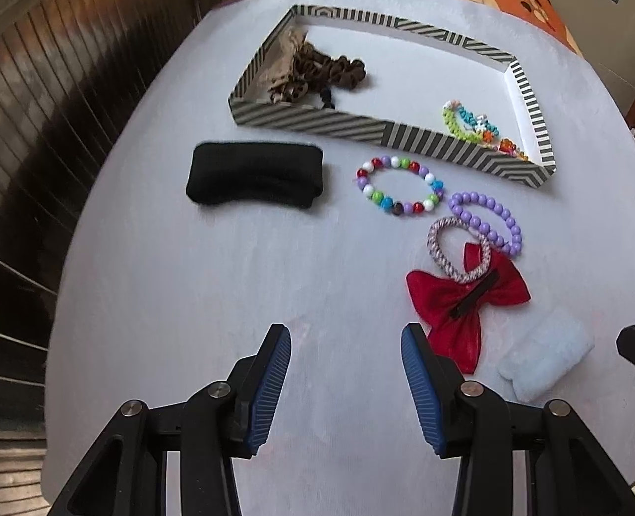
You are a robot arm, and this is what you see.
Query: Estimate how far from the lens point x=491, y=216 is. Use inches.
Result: 9.6 in
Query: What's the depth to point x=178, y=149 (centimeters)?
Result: 26.6 cm
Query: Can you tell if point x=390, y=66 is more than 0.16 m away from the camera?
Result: Yes
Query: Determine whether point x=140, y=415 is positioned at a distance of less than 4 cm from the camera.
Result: No
